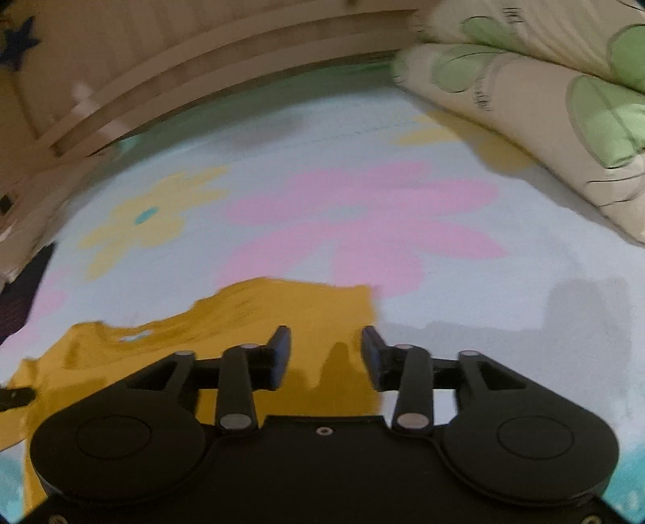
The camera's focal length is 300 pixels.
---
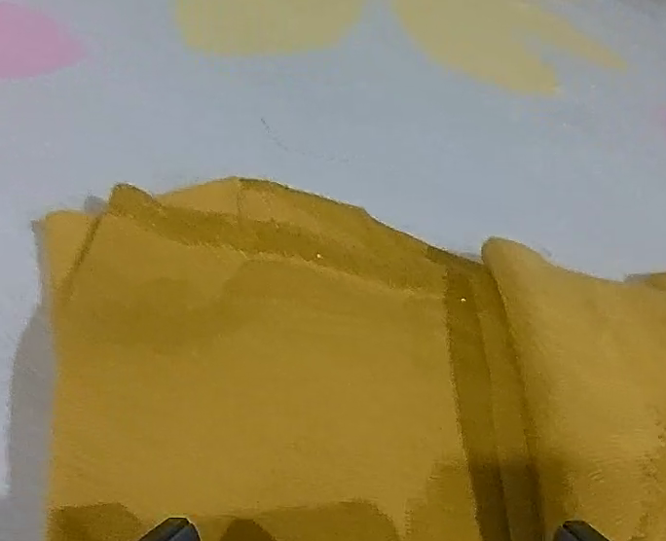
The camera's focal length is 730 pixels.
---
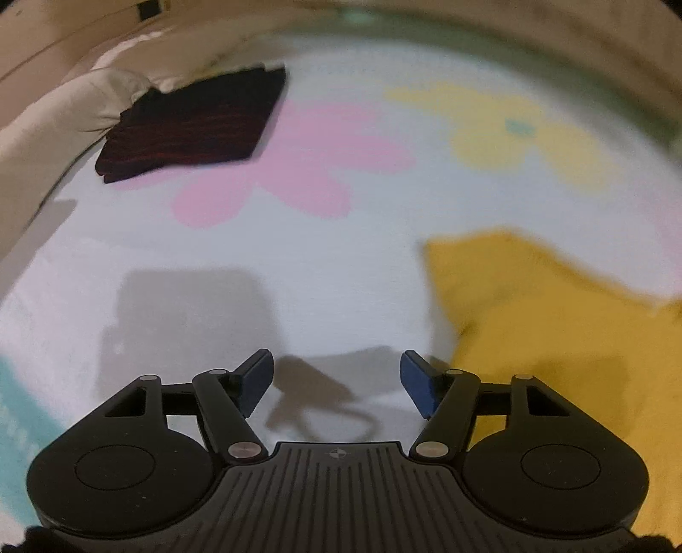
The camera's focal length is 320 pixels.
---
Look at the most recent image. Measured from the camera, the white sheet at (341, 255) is 19.6 cm away.
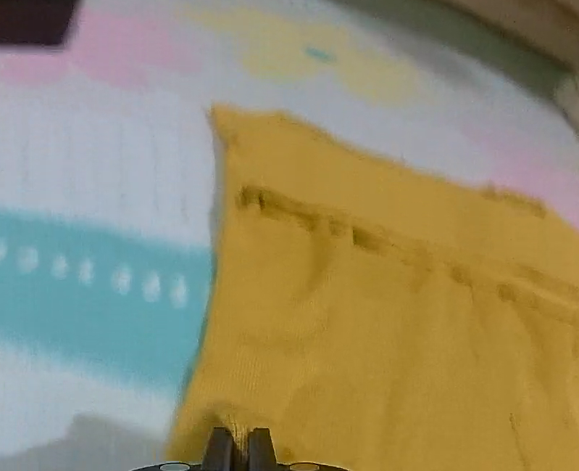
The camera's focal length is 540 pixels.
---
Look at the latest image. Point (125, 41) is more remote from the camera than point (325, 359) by 23.3 cm.
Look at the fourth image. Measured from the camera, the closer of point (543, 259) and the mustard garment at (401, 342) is the mustard garment at (401, 342).
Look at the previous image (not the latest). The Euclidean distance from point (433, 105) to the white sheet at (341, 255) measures 26.5 cm.
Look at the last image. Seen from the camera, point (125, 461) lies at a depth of 19.0 cm.
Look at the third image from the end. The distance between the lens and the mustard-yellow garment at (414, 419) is 20.7 cm.
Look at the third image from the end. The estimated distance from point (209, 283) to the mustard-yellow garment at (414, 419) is 7.3 cm.
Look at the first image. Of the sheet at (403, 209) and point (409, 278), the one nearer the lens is point (409, 278).
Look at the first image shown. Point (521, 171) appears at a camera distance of 28.6 cm.
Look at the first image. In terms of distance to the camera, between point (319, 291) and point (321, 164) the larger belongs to point (321, 164).
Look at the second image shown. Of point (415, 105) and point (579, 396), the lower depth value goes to point (579, 396).
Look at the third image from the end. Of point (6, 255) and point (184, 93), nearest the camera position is point (6, 255).
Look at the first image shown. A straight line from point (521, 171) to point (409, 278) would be 21.2 cm long.
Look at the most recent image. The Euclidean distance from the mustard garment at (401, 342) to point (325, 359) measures 5.5 cm.
